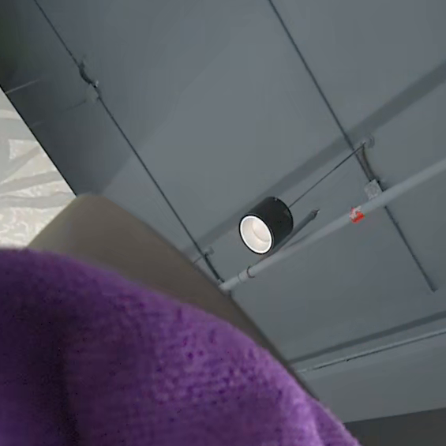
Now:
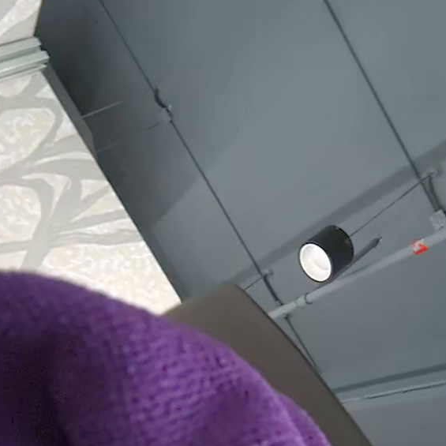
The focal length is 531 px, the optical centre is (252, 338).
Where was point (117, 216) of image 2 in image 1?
[50, 178]
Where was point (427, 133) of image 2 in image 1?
[358, 104]
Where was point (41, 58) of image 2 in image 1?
out of view
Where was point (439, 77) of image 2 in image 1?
[367, 47]
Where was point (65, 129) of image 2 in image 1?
out of view
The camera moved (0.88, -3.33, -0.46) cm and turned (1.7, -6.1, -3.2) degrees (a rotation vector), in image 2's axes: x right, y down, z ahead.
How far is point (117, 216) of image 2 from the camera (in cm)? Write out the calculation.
Match in image 1: (50, 178)
Lens distortion: small, but non-square pixels can throw off triangulation
Depth ≈ 78.9 cm
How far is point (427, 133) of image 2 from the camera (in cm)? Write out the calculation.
Match in image 1: (358, 104)
Lens distortion: small, but non-square pixels can throw off triangulation
Depth ≈ 249.2 cm
